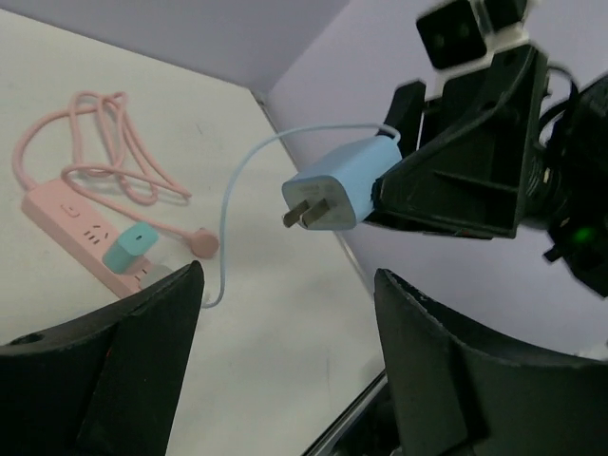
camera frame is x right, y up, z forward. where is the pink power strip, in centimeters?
(-24.0, 1.0, 38.2)

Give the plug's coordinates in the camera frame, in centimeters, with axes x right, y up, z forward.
(1.4, 1.5, 15.8)

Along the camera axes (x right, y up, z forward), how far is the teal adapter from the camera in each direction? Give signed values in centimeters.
(-17.1, -1.5, 36.8)

